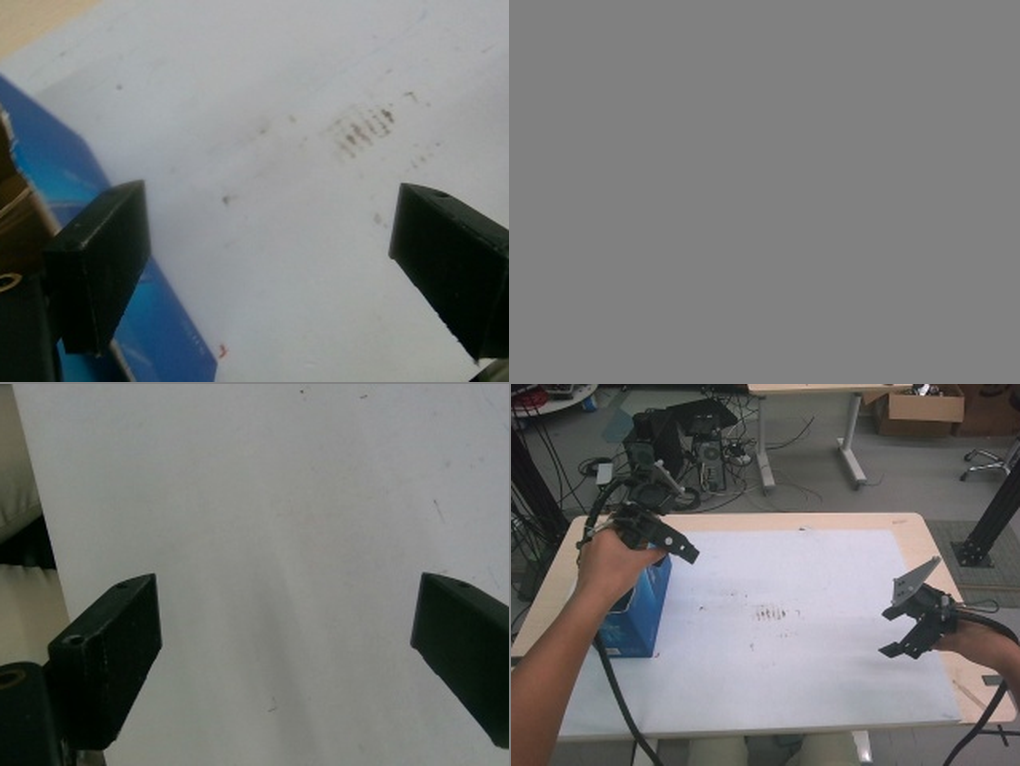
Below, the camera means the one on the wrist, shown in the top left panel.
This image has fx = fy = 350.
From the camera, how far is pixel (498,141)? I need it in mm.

351 mm

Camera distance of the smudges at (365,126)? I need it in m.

0.344 m

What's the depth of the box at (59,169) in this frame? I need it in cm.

20.0 cm

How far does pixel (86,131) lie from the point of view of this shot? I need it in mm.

325 mm

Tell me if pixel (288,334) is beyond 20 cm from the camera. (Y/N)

Y

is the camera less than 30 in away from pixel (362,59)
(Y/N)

Y

